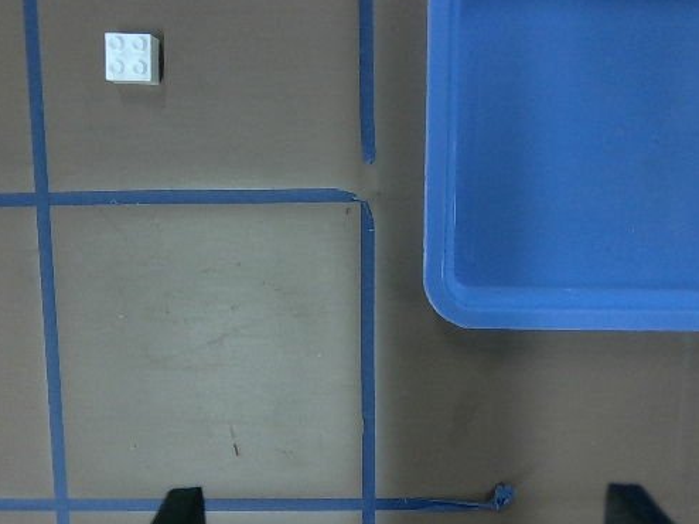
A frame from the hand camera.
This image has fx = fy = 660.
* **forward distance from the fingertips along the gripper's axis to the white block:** 31 centimeters
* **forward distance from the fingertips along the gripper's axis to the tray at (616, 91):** 33 centimeters
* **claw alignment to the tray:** 17 centimeters right, 14 centimeters up
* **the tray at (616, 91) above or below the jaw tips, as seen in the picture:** above
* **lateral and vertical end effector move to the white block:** 17 centimeters left, 16 centimeters up
